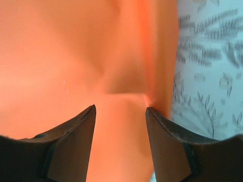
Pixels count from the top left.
**Question:** What left-right shift would put the TCP in line with the paper at [76, 57]? (Unit: cm) A rough figure will do.
**Answer:** Left 5 cm.

**Question:** What forward distance along the tool axis separates the fingertips from the paper at [76, 57]? (Unit: cm) A rough figure will do.
**Answer:** 5 cm.

